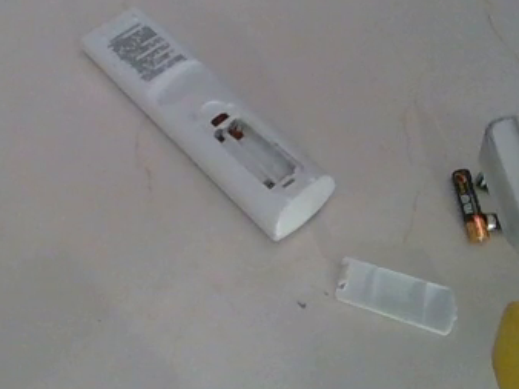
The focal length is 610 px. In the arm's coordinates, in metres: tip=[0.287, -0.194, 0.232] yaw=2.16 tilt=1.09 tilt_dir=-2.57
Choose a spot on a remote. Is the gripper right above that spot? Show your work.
Remote: pixel (204, 125)
Going straight down, the gripper lands: below the image
Offset right in the image ≈ 0.015 m
Offset up in the image ≈ 0.176 m
Image right, in the arm's axes = (cos(yaw), sin(yaw)) = (cos(2.16), sin(2.16)) = (-0.556, 0.831)
Image up, in the arm's axes = (-sin(yaw), cos(yaw)) = (-0.831, -0.556)
Move = offset right * image right + offset up * image up = 0.015 * (-0.556, 0.831) + 0.176 * (-0.831, -0.556) = (-0.155, -0.085) m
Goal = tip + move = (0.287, -0.194) + (-0.155, -0.085) = (0.132, -0.279) m
Distance to move = sqrt((-0.155)^2 + (-0.085)^2) = 0.177 m
Lined up (within 0.02 m)? 0.177 >= 0.02, so no
